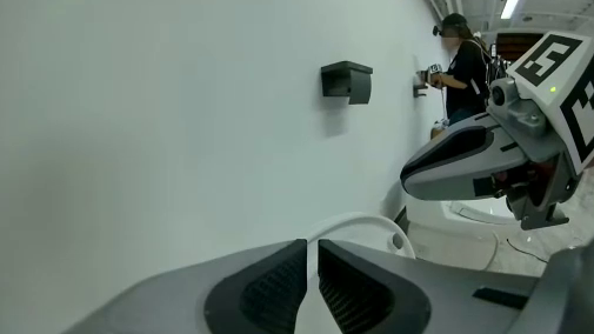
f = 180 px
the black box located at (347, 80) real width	108 millimeters
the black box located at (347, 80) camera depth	518 millimeters
